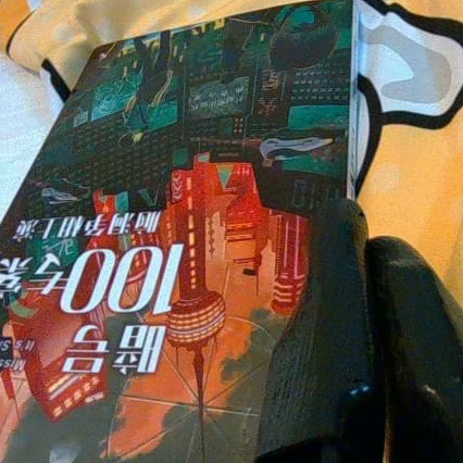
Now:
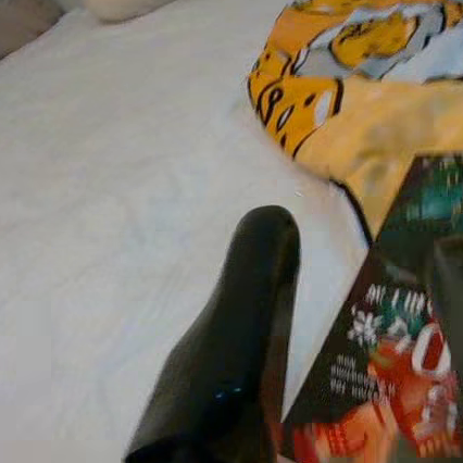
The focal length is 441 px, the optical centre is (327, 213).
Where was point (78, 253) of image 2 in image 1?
out of view
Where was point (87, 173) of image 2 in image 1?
out of view
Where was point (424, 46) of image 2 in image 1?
out of view
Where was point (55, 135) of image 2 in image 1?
out of view
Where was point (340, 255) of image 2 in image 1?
hidden
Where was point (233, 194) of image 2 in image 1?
out of view
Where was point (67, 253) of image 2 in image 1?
out of view
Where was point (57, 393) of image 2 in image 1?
out of view
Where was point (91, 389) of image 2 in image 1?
out of view
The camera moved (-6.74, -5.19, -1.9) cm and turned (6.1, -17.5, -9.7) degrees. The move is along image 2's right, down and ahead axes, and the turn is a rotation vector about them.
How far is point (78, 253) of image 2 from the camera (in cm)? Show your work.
Same point in image 1: out of view, so can't triangulate
Depth ~ 37.6 cm
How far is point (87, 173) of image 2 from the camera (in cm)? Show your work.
Same point in image 1: out of view, so can't triangulate
Depth ~ 48.4 cm
